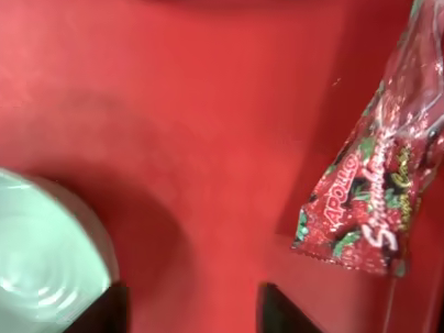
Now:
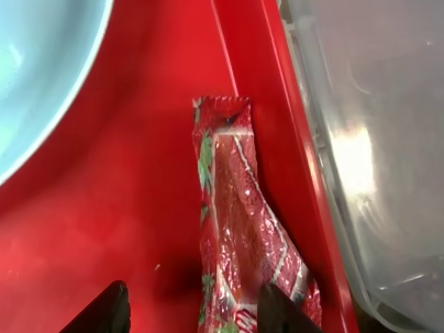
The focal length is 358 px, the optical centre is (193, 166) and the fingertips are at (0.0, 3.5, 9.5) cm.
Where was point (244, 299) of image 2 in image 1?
[393, 129]
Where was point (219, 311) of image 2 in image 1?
[368, 124]
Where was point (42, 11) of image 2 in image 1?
out of view
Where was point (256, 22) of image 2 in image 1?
out of view
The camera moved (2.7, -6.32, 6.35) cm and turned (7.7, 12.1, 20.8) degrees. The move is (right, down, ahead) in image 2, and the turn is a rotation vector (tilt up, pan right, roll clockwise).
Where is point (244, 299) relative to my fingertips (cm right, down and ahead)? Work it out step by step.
In image 1: (393, 129)
Lens distortion: small
Without the rotation = (393, 129) rotated by (-7.7, -12.1, -20.8) degrees = (287, 128)
Disparity in y = 128 - 299 = -171 px
Pixels from centre = 128 - 166 = -38 px
Depth = (focal length * move down - pixels from centre * move ahead) / disparity = (358 * (-6.32) - (-38) * 6.35) / (-171) = (-2262.56 - (-241.3)) / (-171) = -2021.26 / (-171) = 11.8 cm
Right of the camera = (x - centre x) * depth / focal length = (244 - 193) * 11.8 / 358 = 1.7 cm
Down from the camera = (y - centre y) * depth / focal length = (299 - 166) * 11.8 / 358 = 4.4 cm
From the fingertips = (right, down, depth) - fingertips = (1.7, 4.4, 11.8) - (0.0, 3.5, 9.5) = (1.7, 0.9, 2.3) cm
Would closing now pinch that exact spot? no
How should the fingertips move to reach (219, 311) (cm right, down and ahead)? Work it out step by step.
In image 1: (368, 124)
Lens distortion: small
Without the rotation = (368, 124) rotated by (-7.7, -12.1, -20.8) degrees = (266, 131)
Disparity in y = 131 - 311 = -180 px
Pixels from centre = 131 - 166 = -35 px
Depth = (focal length * move down - pixels from centre * move ahead) / disparity = (358 * (-6.32) - (-35) * 6.35) / (-180) = (-2262.56 - (-222.25)) / (-180) = -2040.31 / (-180) = 11.3 cm
Right of the camera = (x - centre x) * depth / focal length = (219 - 193) * 11.3 / 358 = 0.8 cm
Down from the camera = (y - centre y) * depth / focal length = (311 - 166) * 11.3 / 358 = 4.6 cm
From the fingertips = (right, down, depth) - fingertips = (0.8, 4.6, 11.3) - (0.0, 3.5, 9.5) = (0.8, 1.1, 1.8) cm
Would closing now pinch that exact spot? maybe
